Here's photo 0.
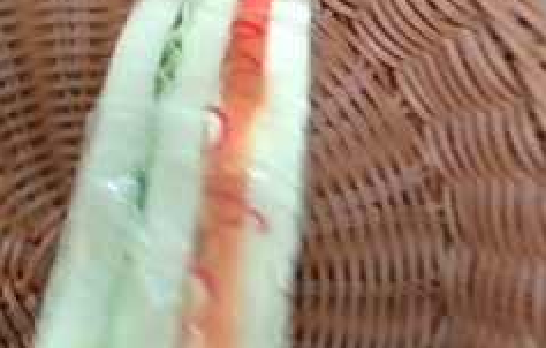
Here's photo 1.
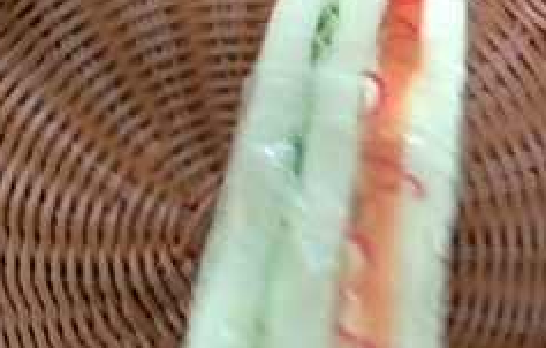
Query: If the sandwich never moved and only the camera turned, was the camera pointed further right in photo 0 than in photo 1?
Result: yes
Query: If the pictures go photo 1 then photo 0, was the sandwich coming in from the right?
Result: yes
